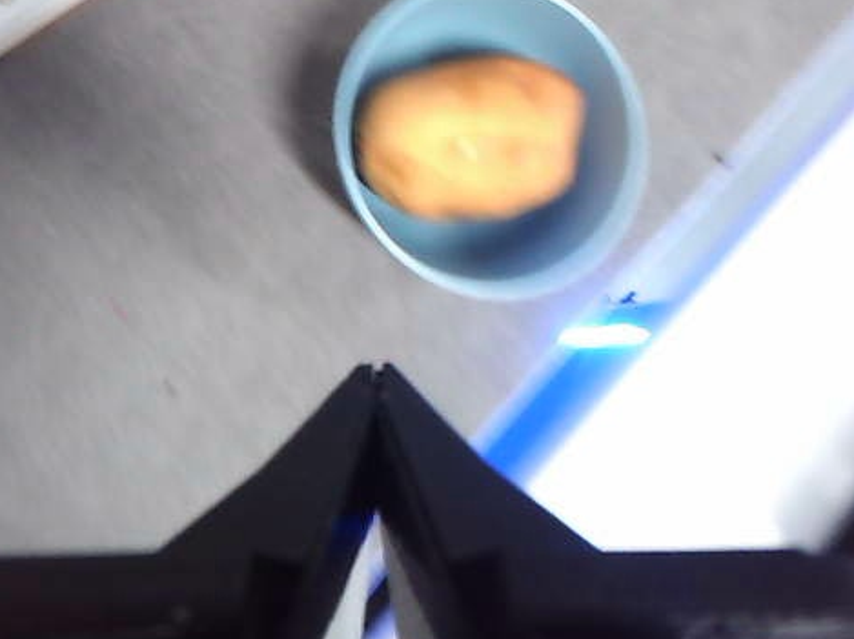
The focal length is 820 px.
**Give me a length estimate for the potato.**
87 mm

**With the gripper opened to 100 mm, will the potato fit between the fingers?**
yes

